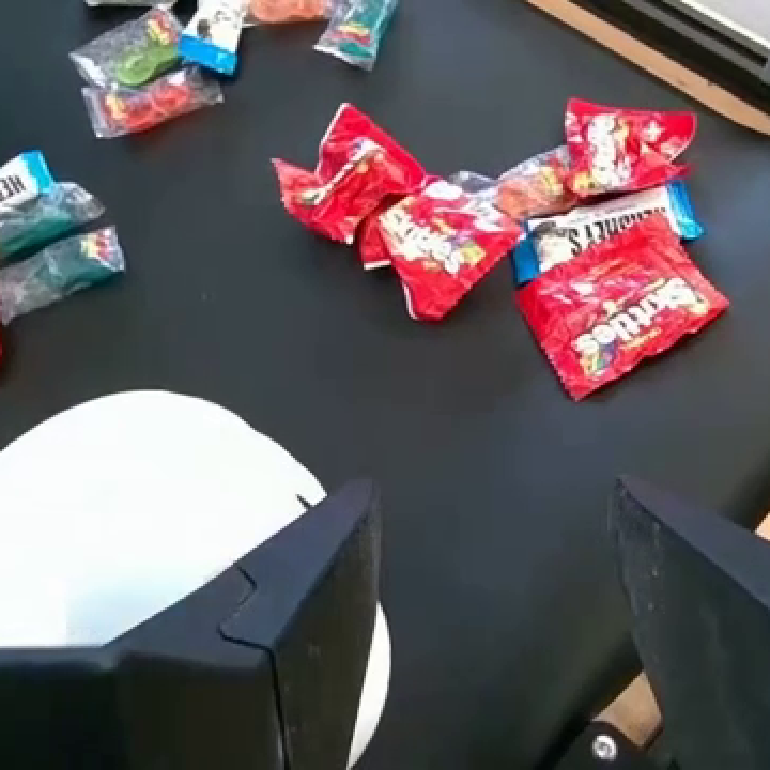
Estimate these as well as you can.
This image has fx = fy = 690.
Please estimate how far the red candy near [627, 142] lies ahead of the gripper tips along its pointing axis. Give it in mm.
285 mm.
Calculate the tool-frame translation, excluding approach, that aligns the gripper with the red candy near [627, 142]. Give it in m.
0.087 m to the right / 0.047 m up.
